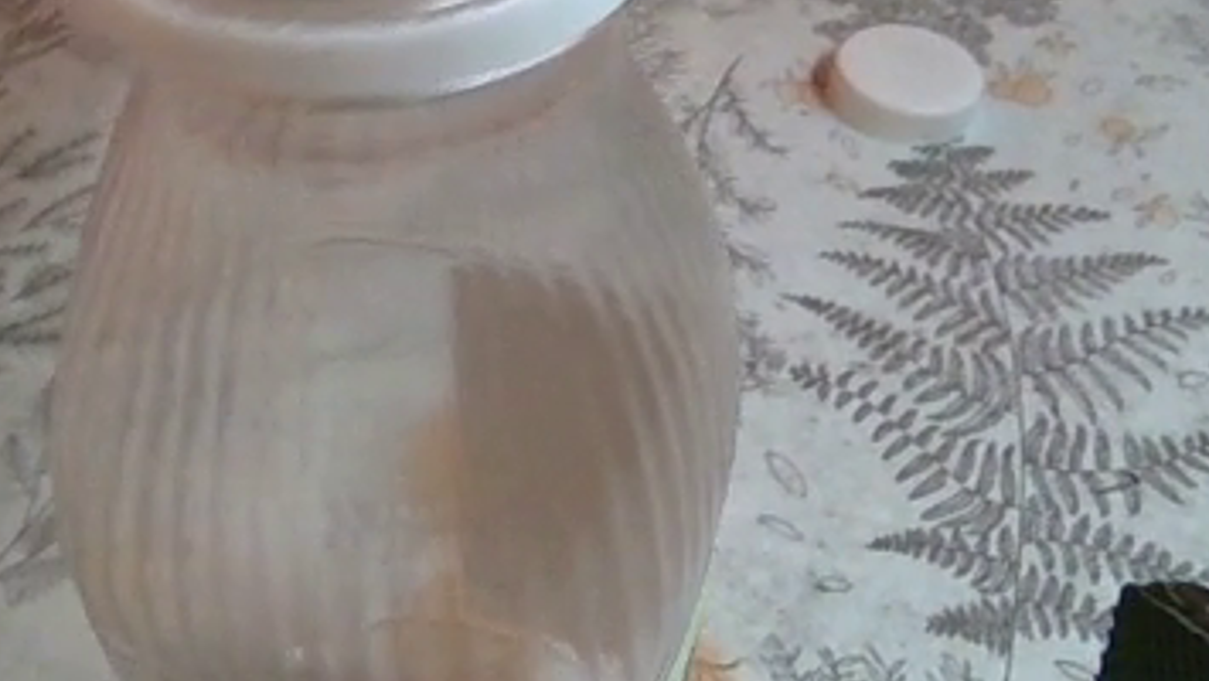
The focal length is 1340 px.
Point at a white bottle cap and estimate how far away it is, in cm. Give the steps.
Location: (900, 80)
Opposite edges: (829, 71), (983, 96)
Apparent size = √((983 - 829)² + (96 - 71)²) = 156 px
Physical size ≈ 4.0 cm
Distance = focal length × physical size / apparent size = 1340 × 4.0 / 156 = 34.4 cm
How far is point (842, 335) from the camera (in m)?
0.304
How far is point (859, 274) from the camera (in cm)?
31.7
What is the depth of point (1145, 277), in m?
0.316
